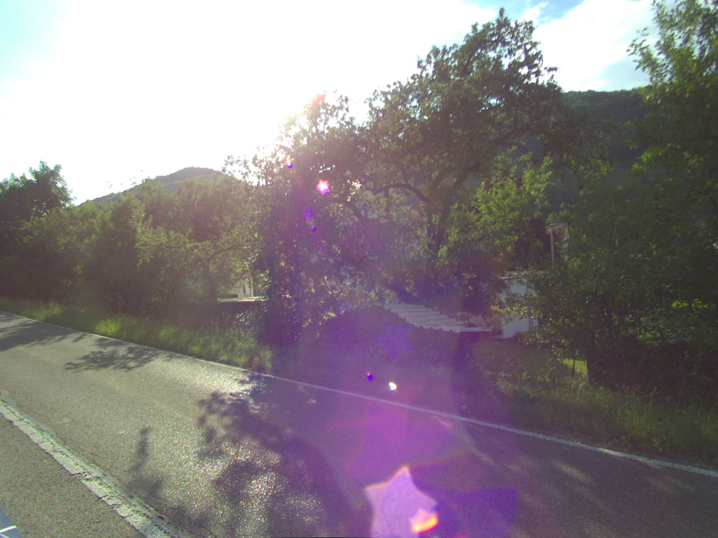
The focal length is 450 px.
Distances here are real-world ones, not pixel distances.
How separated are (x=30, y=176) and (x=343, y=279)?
30.2 m

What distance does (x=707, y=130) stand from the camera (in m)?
5.48

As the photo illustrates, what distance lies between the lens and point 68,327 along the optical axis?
40.5 ft

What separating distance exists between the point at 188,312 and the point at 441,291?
7491 mm

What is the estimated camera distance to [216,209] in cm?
2182

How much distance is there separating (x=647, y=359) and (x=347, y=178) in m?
7.12

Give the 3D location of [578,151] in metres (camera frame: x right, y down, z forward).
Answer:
(3.91, -2.05, 8.32)

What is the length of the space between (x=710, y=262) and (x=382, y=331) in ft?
18.1

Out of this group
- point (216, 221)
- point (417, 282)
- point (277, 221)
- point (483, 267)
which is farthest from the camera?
point (216, 221)

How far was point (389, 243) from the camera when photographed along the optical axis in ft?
28.1

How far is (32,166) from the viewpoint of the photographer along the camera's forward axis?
94.6 feet

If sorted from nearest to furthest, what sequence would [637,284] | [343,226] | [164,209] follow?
[637,284], [343,226], [164,209]

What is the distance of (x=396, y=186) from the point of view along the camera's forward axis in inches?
444

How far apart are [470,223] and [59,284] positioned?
2094 centimetres

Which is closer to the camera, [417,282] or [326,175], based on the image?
[326,175]

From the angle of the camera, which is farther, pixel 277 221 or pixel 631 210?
pixel 277 221

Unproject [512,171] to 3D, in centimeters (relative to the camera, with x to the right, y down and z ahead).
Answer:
(361, -226, 1088)

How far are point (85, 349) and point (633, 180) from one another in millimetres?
9998

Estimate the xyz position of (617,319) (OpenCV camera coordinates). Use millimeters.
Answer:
(3542, 676, 6454)

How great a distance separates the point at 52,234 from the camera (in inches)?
895

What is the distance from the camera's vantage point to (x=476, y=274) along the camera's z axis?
1075cm

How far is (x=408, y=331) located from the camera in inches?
347

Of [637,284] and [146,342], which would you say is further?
[146,342]
